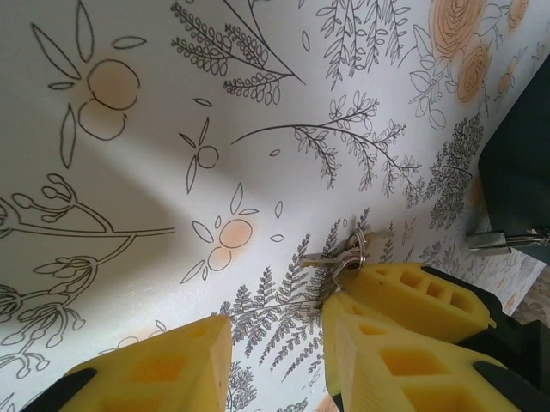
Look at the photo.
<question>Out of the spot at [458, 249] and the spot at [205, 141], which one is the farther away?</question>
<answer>The spot at [458, 249].</answer>
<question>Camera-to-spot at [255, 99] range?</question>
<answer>9.5 centimetres.</answer>
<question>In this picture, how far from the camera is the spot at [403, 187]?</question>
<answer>17.0 centimetres.</answer>
